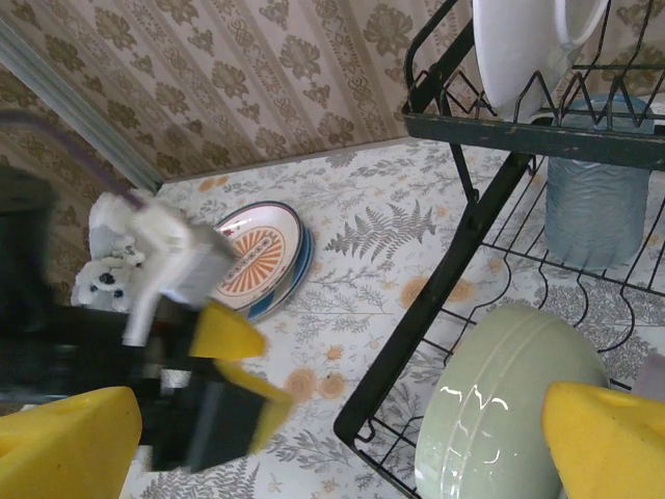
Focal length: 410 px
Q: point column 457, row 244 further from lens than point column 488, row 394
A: Yes
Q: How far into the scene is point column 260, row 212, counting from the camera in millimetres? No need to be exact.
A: 646 millimetres
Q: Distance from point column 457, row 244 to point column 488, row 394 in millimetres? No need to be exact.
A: 193 millimetres
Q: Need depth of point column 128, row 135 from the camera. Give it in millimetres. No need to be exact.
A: 860 millimetres
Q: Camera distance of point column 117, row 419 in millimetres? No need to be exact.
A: 86 millimetres
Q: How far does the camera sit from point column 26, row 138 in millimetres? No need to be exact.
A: 737 millimetres
